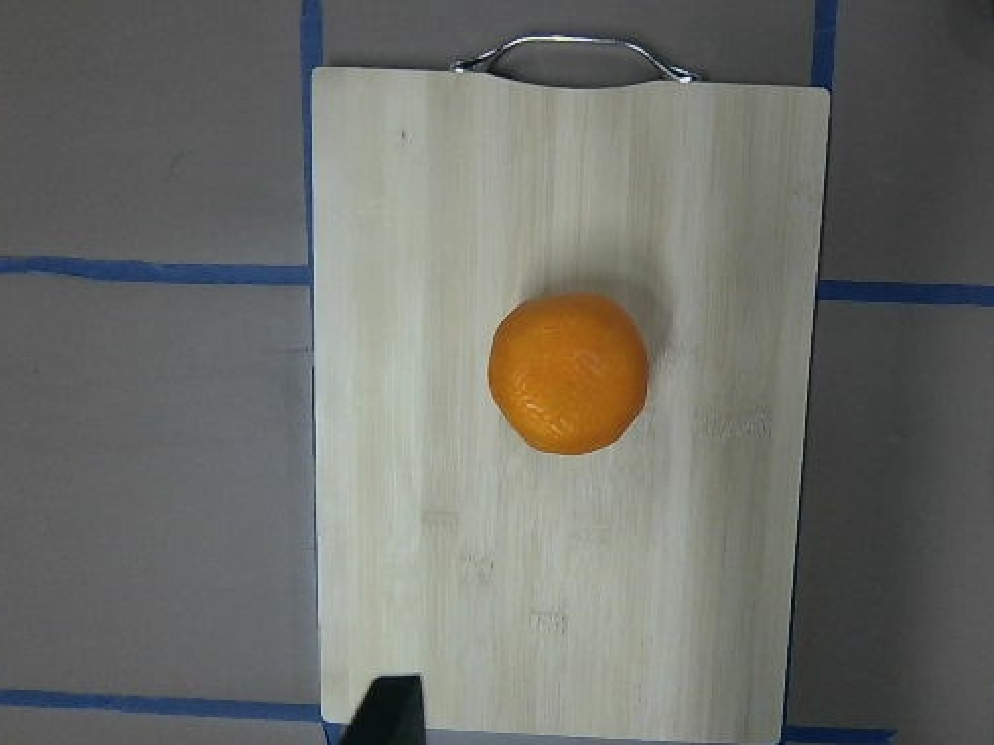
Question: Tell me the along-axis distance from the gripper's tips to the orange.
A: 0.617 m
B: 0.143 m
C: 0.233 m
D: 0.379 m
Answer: C: 0.233 m

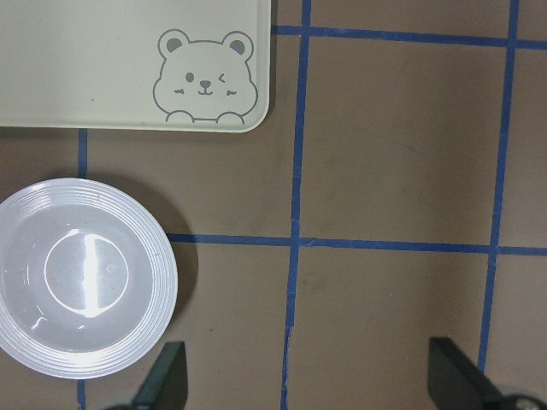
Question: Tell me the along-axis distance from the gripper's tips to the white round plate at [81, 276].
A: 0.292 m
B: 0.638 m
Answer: A: 0.292 m

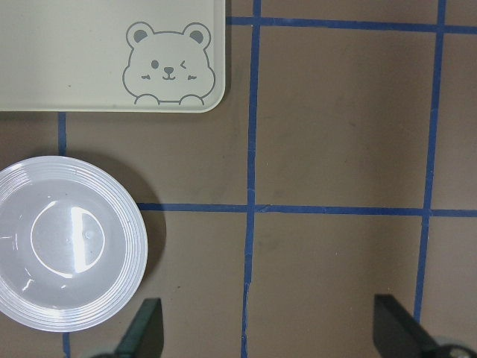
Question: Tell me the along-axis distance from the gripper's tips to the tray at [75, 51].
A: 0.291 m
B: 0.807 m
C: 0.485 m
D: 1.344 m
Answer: A: 0.291 m

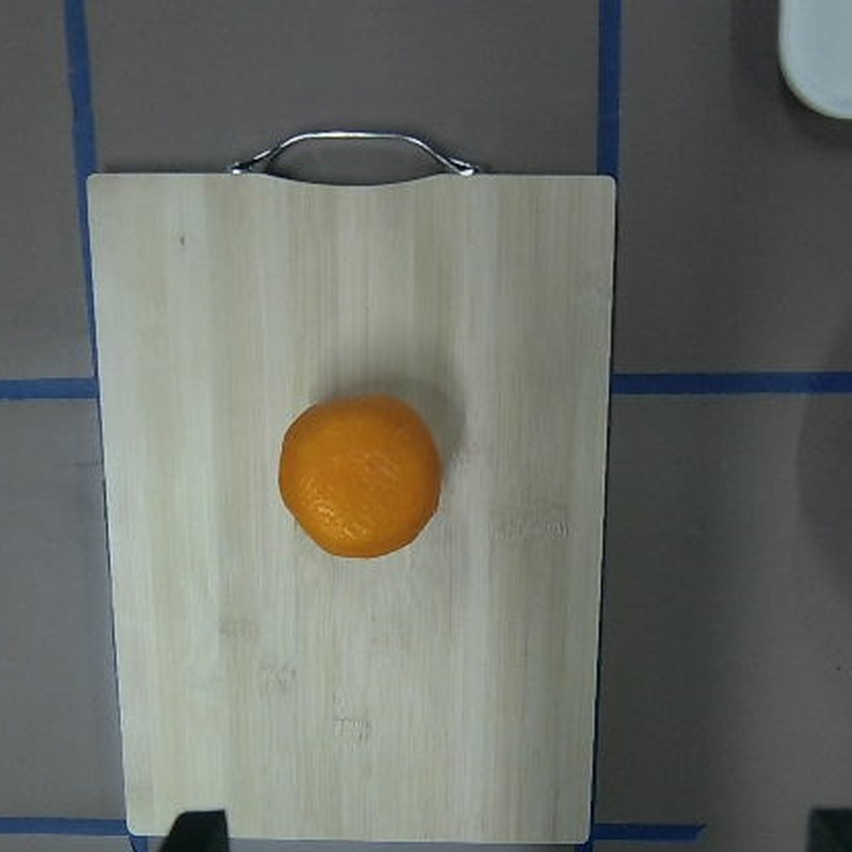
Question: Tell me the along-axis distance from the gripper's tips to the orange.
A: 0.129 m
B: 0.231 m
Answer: B: 0.231 m

